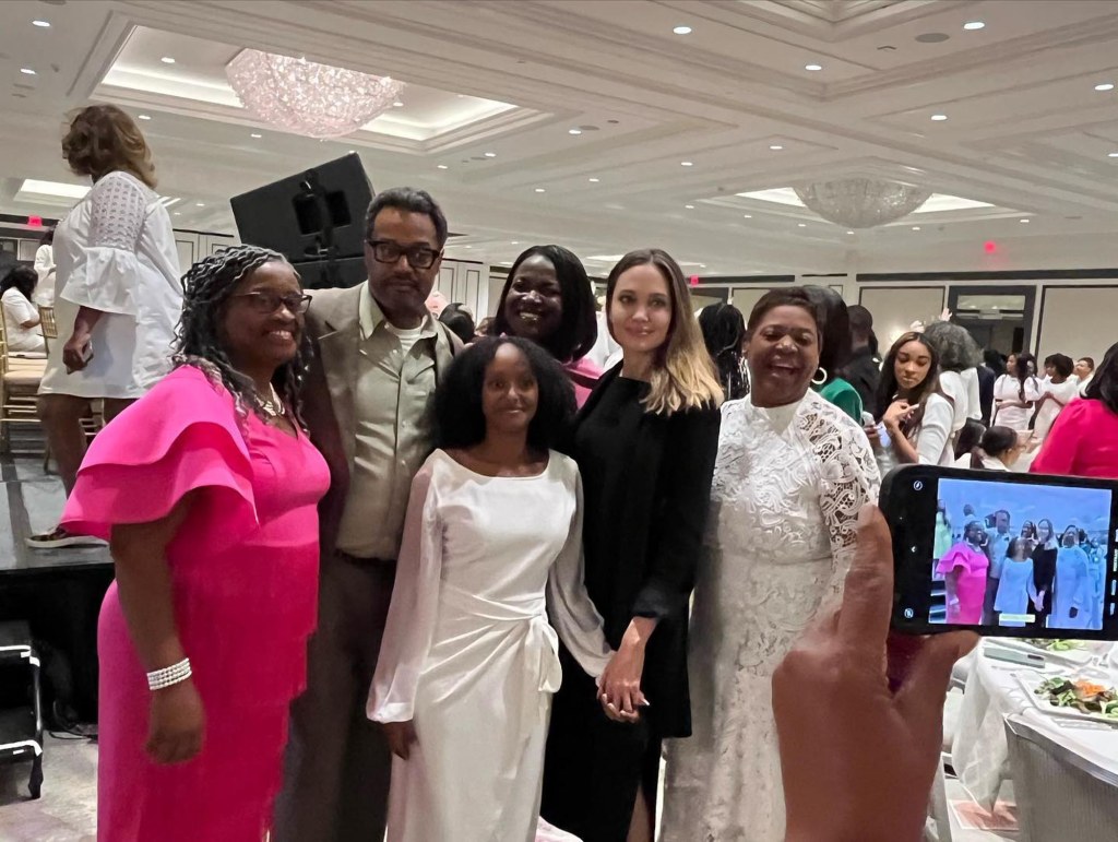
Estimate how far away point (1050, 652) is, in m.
2.594
